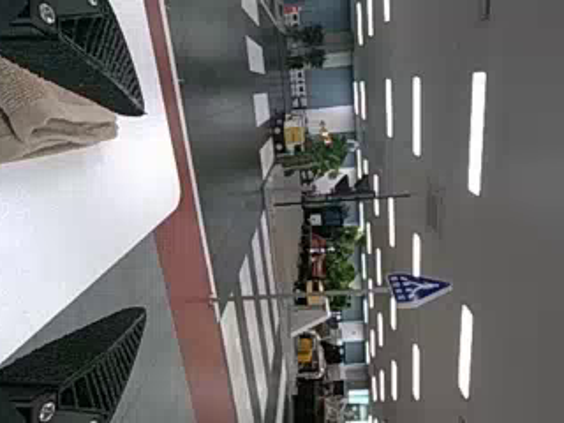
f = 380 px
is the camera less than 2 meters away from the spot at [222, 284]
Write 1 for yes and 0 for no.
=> 0
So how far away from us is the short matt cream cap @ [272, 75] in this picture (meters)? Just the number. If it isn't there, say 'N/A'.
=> N/A
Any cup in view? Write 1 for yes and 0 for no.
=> 0
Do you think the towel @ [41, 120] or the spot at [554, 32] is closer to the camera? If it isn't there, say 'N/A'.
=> towel @ [41, 120]
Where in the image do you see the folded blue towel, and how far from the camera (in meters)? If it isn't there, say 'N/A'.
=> N/A
